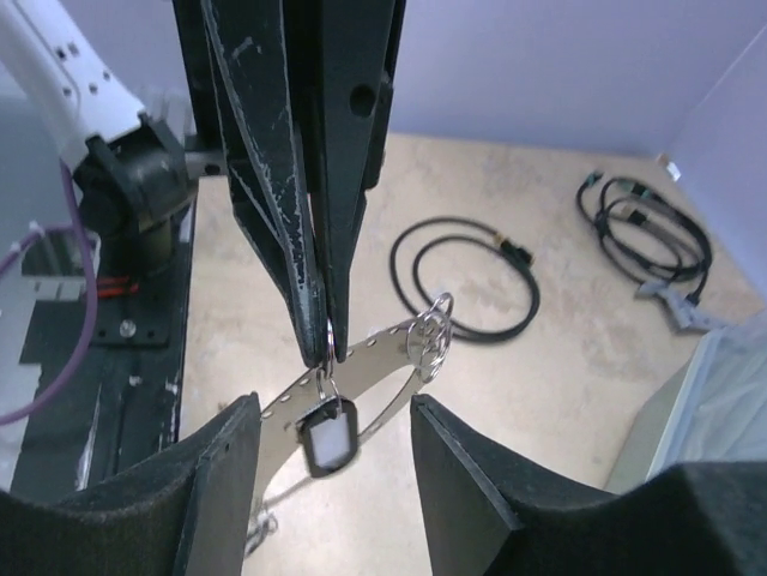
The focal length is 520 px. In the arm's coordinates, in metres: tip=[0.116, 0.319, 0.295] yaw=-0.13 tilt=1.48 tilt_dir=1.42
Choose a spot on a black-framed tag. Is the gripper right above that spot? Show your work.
Black-framed tag: pixel (327, 426)
Spot straight below the gripper: (317, 436)
Offset right in the image ≈ 0.003 m
Offset up in the image ≈ 0.003 m
Image right, in the arm's axes = (cos(yaw), sin(yaw)) = (cos(-0.13), sin(-0.13)) = (0.992, -0.130)
Image up, in the arm's axes = (-sin(yaw), cos(yaw)) = (0.130, 0.992)
Move = offset right * image right + offset up * image up = 0.003 * (0.992, -0.130) + 0.003 * (0.130, 0.992) = (0.003, 0.003) m
New position = tip + move = (0.116, 0.319) + (0.003, 0.003) = (0.119, 0.322) m
Length of the move = sqrt(0.003^2 + 0.003^2) = 0.004 m
Lined up (within 0.02 m)? 0.004 < 0.02, so yes
